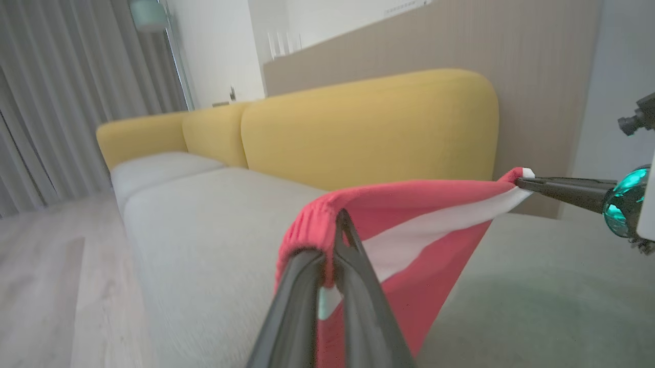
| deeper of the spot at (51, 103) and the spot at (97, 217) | The spot at (51, 103). |
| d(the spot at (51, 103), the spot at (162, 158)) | 5 feet. |
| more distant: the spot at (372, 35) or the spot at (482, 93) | The spot at (372, 35). |
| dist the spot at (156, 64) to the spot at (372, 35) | 9 feet. |
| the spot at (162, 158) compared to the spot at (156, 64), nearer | The spot at (162, 158). |
